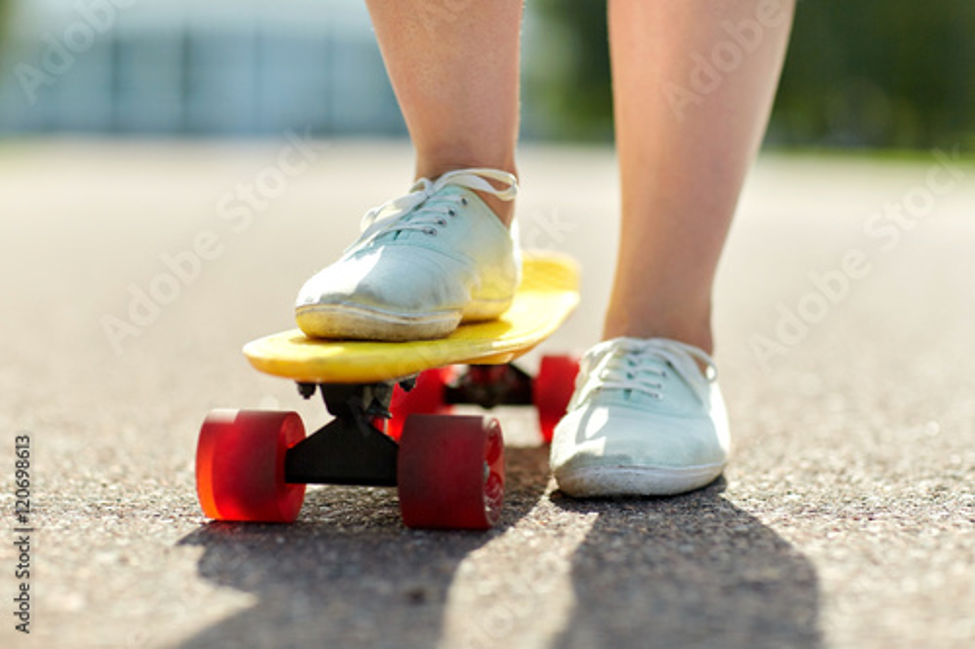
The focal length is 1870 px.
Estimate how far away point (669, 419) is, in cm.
133.5
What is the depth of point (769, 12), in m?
1.39
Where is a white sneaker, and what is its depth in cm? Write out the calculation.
Location: (420, 266)
Edge pixels: (303, 330), (515, 191)
Apparent size = √((515 - 303)² + (330 - 191)²) = 254 px
Physical size ≈ 17.4 cm
Distance from the camera = focal length × physical size / apparent size = 1870 × 17.4 / 254 = 128.1 cm
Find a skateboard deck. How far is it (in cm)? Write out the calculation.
Location: (416, 357)
Edge pixels: (260, 369), (576, 299)
Apparent size = √((576 - 260)² + (369 - 299)²) = 324 px
Physical size ≈ 21.6 cm
Distance from the camera = focal length × physical size / apparent size = 1870 × 21.6 / 324 = 124.7 cm
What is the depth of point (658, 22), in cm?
140.0
